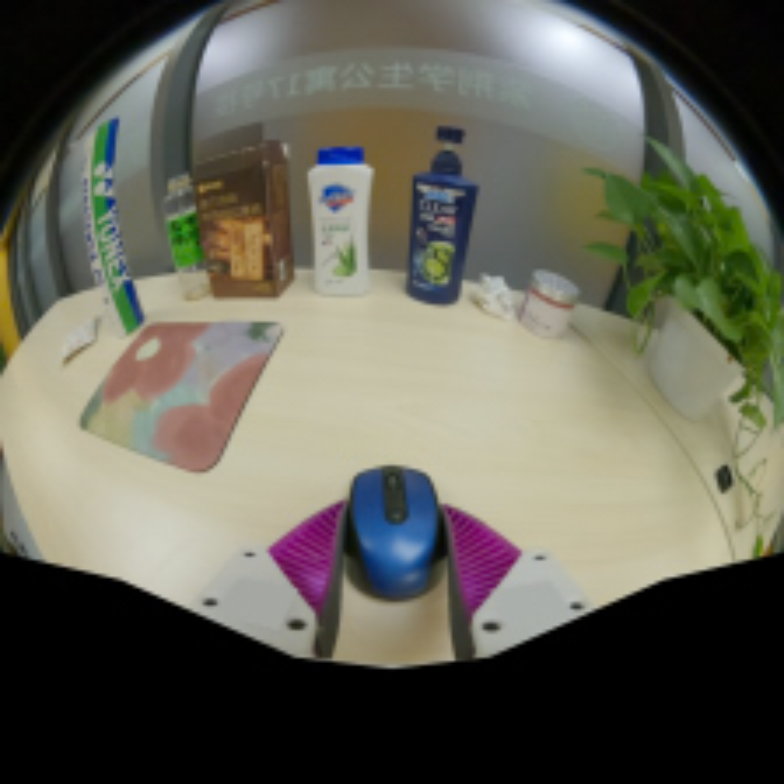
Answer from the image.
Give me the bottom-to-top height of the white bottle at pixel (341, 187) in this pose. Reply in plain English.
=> It's 19.5 cm tall.
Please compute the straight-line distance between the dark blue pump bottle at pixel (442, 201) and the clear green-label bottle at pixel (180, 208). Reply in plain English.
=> About 36.7 cm, straight-line.
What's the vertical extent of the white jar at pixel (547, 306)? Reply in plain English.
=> It stands 6.8 cm high.
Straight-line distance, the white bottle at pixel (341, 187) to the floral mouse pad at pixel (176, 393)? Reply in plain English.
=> Estimated: 29.1 cm.
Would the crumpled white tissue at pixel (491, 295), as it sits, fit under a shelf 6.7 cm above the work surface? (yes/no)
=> Yes.
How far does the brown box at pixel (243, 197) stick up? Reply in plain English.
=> Its top is 21.0 cm up.
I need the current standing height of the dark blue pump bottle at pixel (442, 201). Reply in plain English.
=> Its top is 19.8 cm up.
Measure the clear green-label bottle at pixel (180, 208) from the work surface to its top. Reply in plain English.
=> It stands 19.4 cm high.
